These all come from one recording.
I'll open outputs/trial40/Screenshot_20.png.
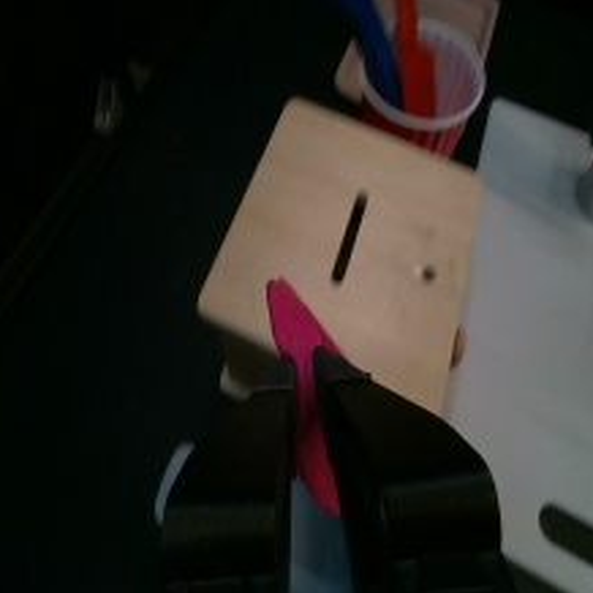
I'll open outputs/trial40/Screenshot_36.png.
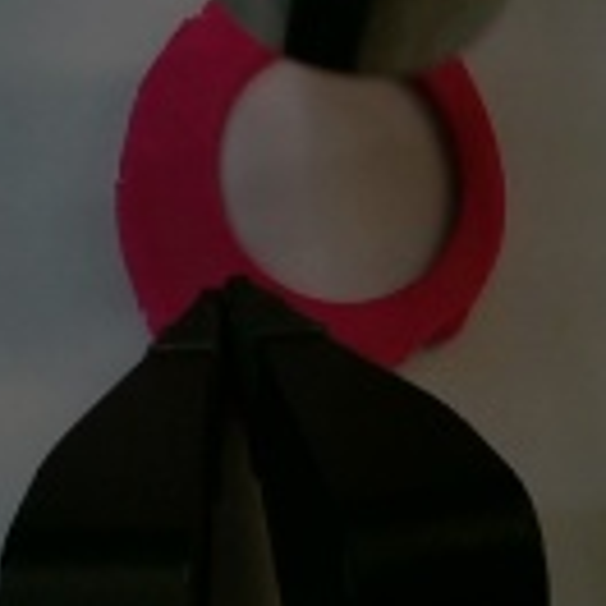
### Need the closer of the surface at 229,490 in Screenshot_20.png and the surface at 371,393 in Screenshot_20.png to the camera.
the surface at 229,490 in Screenshot_20.png

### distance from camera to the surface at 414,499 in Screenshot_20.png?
7 cm

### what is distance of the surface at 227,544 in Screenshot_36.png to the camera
13 cm

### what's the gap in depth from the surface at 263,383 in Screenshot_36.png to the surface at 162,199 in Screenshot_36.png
3 cm

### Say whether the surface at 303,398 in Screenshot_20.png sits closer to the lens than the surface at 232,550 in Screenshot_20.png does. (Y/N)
N

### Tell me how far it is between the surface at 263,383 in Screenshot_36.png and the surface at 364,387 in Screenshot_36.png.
2 cm

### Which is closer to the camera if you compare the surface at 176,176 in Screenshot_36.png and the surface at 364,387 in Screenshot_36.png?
the surface at 364,387 in Screenshot_36.png

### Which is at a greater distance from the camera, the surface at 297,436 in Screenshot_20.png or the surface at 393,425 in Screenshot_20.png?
the surface at 297,436 in Screenshot_20.png

